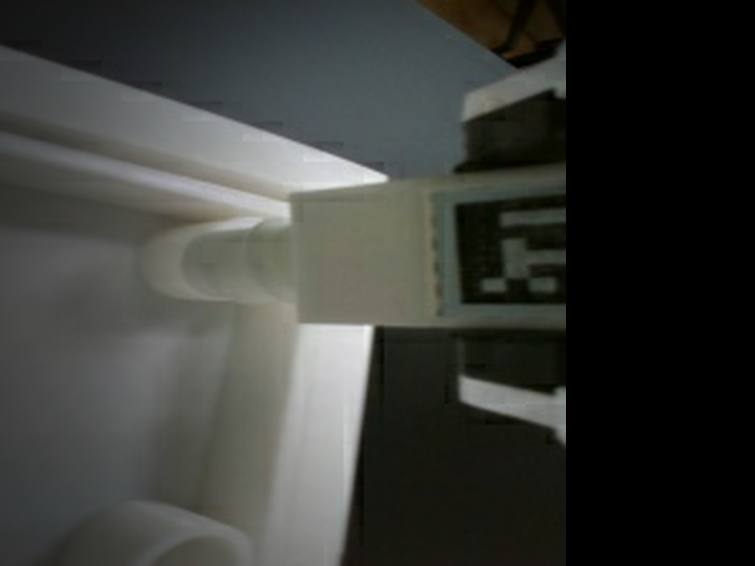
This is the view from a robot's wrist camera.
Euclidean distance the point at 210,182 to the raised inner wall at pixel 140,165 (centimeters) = 1.8
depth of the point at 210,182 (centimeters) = 15.2
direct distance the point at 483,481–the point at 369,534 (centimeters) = 6.3
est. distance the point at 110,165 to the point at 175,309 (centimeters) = 6.3
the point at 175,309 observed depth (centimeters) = 17.1
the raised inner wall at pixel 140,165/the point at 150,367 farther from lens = point at 150,367
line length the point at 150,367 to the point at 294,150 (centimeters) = 9.7
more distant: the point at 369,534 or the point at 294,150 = point at 369,534
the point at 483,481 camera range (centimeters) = 25.3
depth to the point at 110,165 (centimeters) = 13.7
